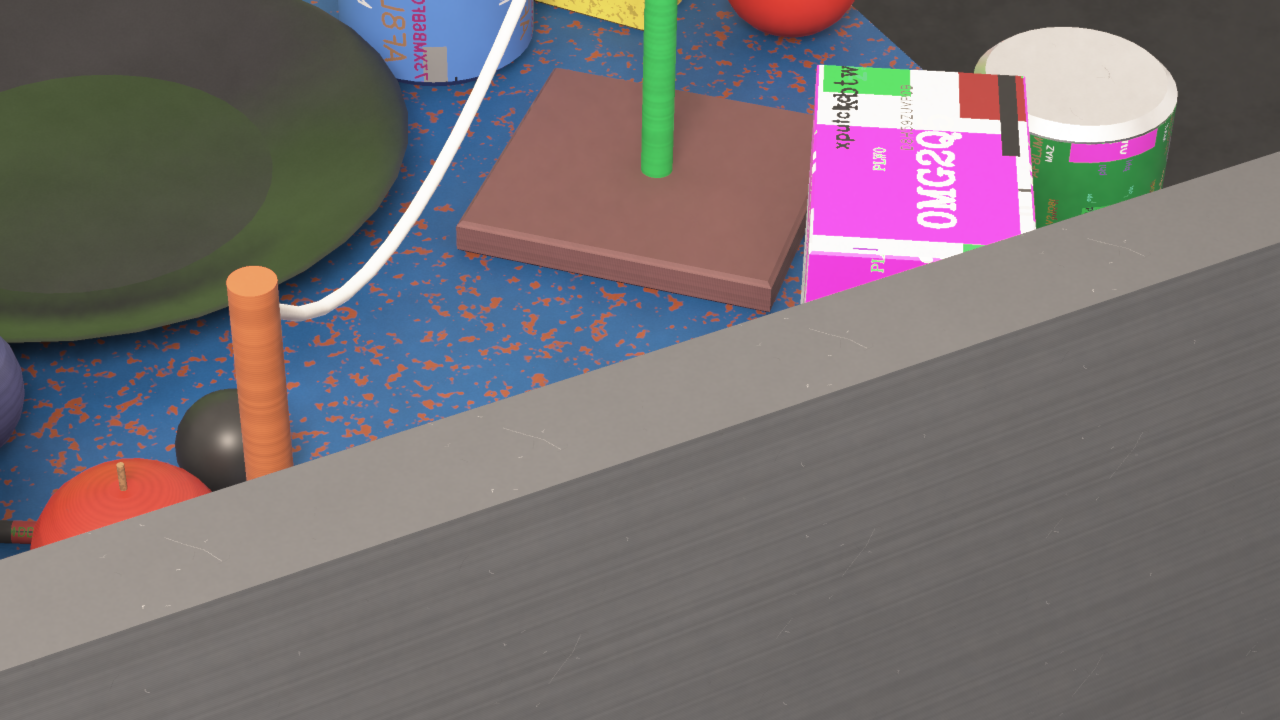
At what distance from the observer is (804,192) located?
1.067 meters

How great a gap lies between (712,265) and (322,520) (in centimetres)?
67.4

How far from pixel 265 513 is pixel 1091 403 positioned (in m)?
0.134

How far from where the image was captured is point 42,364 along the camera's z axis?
998mm

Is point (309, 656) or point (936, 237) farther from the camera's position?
point (936, 237)

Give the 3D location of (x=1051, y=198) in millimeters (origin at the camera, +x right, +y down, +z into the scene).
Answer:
(148, -58, 954)

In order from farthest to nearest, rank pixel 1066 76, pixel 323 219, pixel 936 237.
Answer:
1. pixel 323 219
2. pixel 1066 76
3. pixel 936 237

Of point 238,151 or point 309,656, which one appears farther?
point 238,151

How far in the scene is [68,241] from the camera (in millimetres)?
1051

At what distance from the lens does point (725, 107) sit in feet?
3.655

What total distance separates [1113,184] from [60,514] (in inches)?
15.21

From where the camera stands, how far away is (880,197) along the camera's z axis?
0.800 meters

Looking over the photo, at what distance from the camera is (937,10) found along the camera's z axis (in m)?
2.435

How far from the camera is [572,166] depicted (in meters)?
1.078

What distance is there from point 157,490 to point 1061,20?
1.699m

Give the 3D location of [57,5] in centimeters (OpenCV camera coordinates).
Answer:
(-25.5, -15.5, 116.3)

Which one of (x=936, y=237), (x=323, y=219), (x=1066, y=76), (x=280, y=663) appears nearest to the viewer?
(x=280, y=663)

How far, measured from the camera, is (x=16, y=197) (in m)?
1.074

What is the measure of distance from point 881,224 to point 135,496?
256 mm

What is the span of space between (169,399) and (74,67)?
227 mm

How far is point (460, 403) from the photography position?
98.4cm

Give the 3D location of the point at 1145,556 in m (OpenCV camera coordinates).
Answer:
(0.085, 0.033, 0.447)
